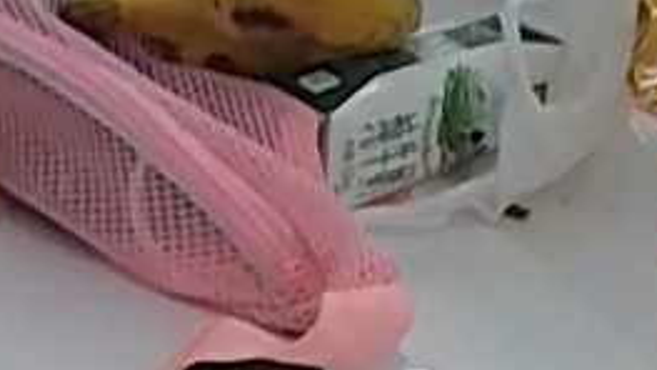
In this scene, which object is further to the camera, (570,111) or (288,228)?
(570,111)

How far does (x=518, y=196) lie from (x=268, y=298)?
12.5 centimetres

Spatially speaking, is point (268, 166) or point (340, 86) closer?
point (268, 166)

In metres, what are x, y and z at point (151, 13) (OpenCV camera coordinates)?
(-0.063, -0.061, 0.514)

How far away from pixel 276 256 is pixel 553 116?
125mm

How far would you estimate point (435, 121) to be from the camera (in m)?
0.55

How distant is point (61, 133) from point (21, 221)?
0.04 meters

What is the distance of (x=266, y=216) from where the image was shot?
451 millimetres

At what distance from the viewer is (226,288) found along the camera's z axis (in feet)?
1.53

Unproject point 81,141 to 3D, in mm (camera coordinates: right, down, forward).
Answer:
(-82, -15, 480)

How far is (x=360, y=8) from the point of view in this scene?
518 millimetres

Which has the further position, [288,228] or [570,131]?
[570,131]

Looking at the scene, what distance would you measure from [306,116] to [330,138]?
1.6 cm

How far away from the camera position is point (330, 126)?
513 mm

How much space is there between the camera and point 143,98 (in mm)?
461

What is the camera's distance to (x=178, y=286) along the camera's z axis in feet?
1.57

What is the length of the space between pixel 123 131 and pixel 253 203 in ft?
0.17

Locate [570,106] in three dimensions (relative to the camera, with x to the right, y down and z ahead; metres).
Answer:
(0.089, -0.029, 0.520)

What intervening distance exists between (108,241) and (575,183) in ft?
0.62

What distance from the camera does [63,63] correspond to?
0.47m

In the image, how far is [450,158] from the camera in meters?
0.56
